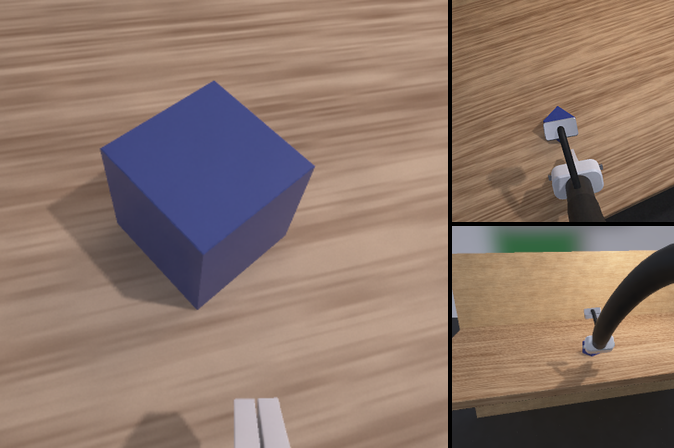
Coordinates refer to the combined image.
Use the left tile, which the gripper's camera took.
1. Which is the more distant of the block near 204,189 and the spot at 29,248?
spot at 29,248
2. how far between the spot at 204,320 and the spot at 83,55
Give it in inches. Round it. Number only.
7
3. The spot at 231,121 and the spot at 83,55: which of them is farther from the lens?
spot at 83,55
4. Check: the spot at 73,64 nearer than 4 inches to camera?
no
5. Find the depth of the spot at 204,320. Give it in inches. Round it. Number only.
8
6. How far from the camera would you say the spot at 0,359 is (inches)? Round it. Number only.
7
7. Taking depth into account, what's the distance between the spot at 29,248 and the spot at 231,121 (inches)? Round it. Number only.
4
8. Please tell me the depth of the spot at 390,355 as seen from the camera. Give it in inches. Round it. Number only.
8
